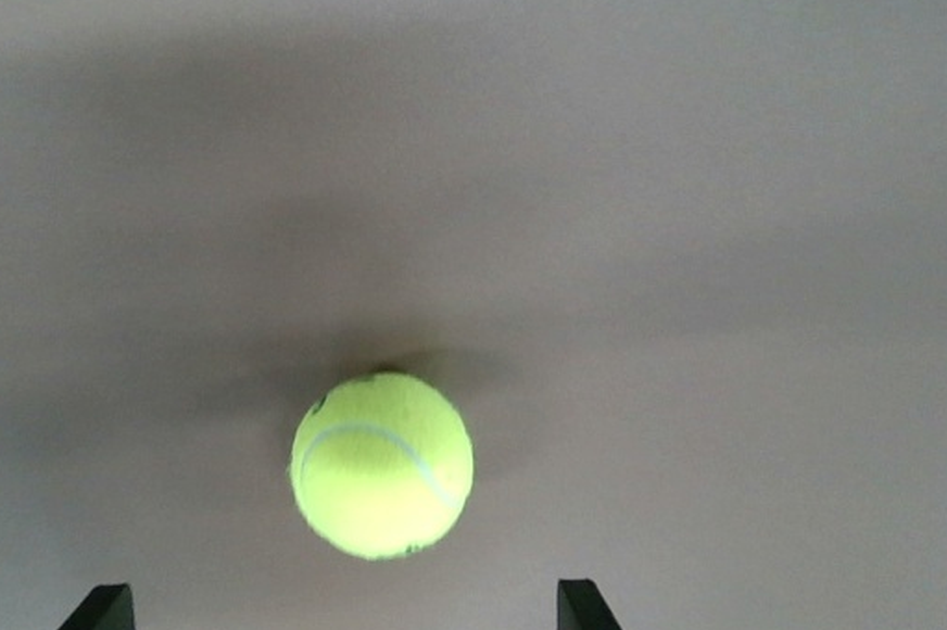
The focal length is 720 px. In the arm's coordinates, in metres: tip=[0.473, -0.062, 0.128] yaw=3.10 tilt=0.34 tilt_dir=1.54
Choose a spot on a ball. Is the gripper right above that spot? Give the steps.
Ball: at (382, 466)
Spot straight below the gripper: (360, 333)
Offset right in the image ~ 0.009 m
Offset up in the image ~ -0.027 m
Image right, in the arm's axes = (cos(yaw), sin(yaw)) = (cos(3.10), sin(3.10)) = (-0.999, 0.042)
Image up, in the arm's axes = (-sin(yaw), cos(yaw)) = (-0.042, -0.999)
Move = offset right * image right + offset up * image up = 0.009 * (-0.999, 0.042) + (-0.027) * (-0.042, -0.999) = (-0.008, 0.027) m
Target = tip + move = (0.473, -0.062) + (-0.008, 0.027) = (0.465, -0.035) m
Distance to move = sqrt((-0.008)**2 + 0.027**2) = 0.028 m
Lined up (within 0.02 m)? 0.028 >= 0.02, so no
